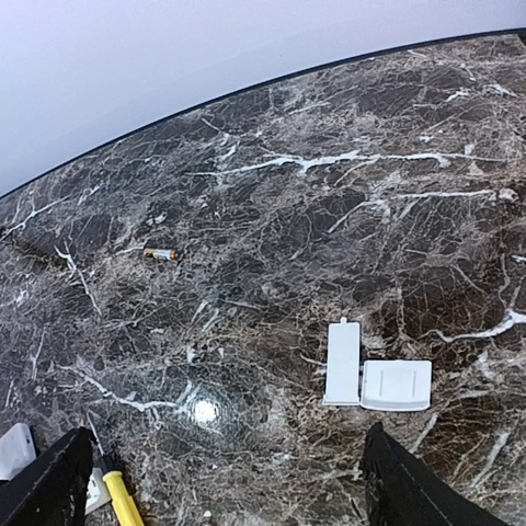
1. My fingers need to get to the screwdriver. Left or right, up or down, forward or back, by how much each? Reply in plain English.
You'd move 9.0 centimeters to the left, 21.8 centimeters down and 9.3 centimeters forward.
